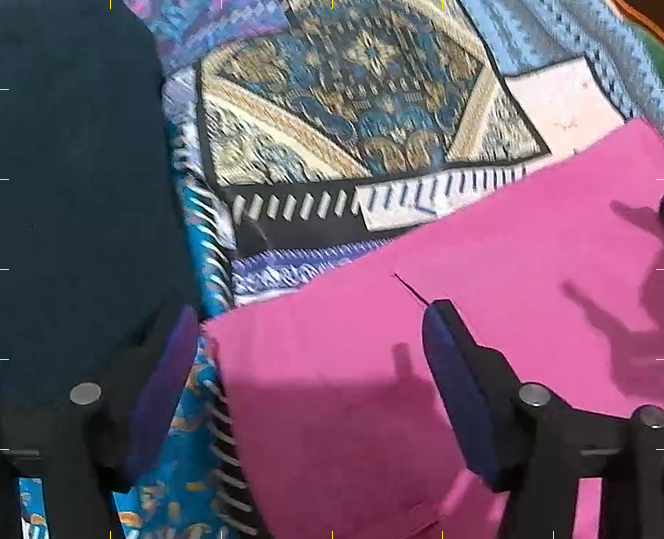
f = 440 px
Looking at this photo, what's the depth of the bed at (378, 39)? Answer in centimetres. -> It's roughly 27.4 cm from the lens.
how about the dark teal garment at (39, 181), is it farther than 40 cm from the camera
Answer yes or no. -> No
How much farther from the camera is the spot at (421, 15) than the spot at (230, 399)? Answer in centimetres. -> by 14.8 cm
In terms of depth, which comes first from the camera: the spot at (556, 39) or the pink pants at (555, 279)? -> the pink pants at (555, 279)
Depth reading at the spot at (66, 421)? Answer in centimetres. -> The depth is 6.6 cm.
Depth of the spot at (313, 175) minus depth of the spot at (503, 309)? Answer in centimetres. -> My estimate is 4.2 cm.
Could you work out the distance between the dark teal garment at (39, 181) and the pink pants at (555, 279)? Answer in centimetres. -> Approximately 29.4 cm.
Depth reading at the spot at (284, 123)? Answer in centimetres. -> 24.2 cm from the camera.
